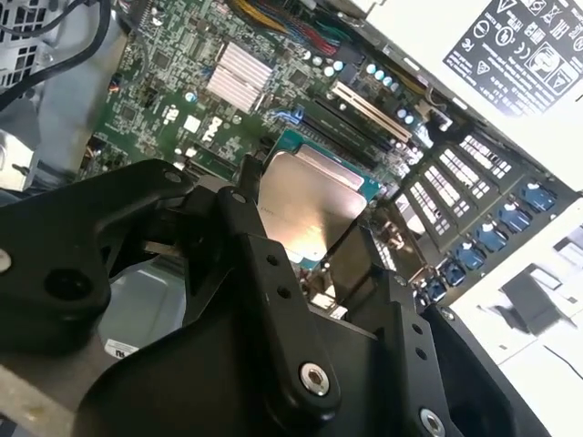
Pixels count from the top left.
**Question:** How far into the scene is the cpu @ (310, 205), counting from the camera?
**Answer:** It's about 14.4 cm away.

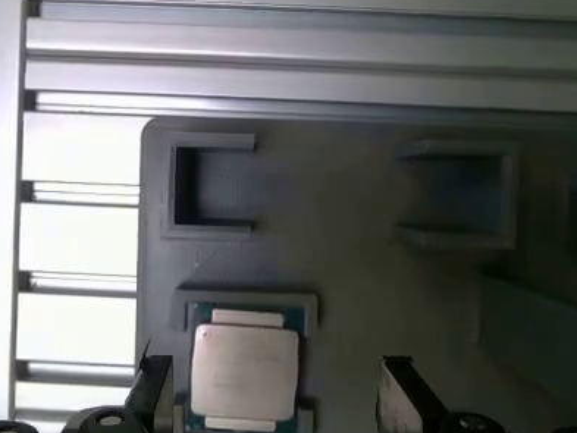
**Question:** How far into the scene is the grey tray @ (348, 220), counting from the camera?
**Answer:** It's about 24.7 cm away.

